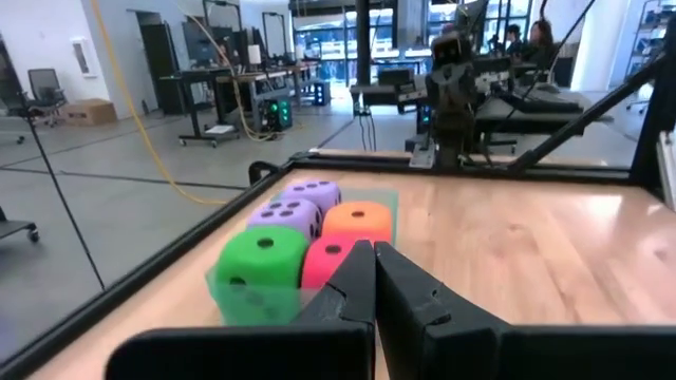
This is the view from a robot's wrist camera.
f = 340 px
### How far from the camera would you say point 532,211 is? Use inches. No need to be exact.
Maybe 22 in.

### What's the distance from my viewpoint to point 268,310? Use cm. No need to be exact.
It's roughly 32 cm from the lens.

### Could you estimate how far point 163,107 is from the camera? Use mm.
Estimated at 5786 mm.

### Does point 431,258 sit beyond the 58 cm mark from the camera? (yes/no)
No.

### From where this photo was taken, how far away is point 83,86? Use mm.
Its depth is about 5361 mm.

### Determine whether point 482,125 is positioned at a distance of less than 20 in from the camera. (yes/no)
No.

